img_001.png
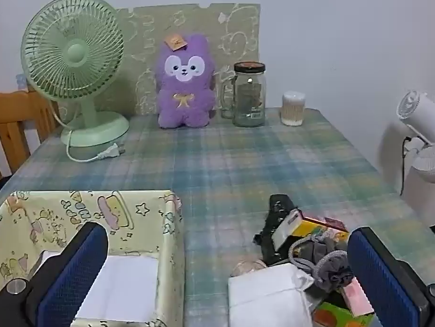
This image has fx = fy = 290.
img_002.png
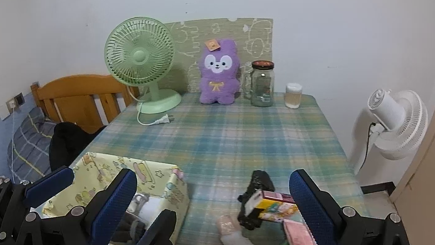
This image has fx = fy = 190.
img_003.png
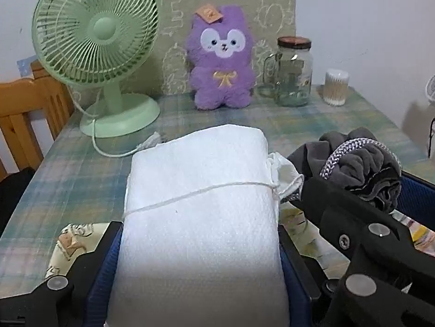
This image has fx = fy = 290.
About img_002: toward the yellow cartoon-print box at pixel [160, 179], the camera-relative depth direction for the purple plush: closer
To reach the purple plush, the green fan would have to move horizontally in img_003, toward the right.
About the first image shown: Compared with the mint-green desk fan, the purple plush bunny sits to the right in the photo.
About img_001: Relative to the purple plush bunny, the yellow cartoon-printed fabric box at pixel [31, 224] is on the left in the image.
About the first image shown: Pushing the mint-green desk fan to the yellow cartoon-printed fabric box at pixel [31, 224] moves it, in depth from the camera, closer
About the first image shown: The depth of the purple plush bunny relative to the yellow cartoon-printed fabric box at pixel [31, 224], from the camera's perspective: farther.
